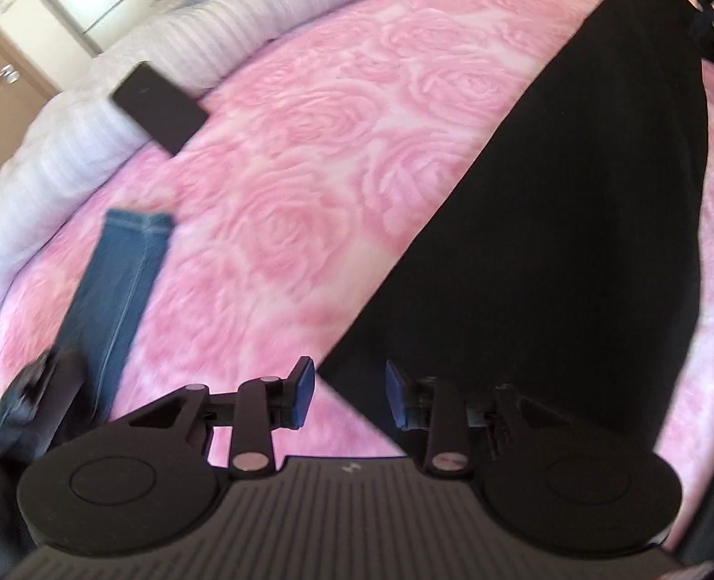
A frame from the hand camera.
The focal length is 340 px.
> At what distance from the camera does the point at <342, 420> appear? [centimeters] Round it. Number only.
19
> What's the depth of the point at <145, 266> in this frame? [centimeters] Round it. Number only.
29
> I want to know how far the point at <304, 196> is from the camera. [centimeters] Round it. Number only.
26
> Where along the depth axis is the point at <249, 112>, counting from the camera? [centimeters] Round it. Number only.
34
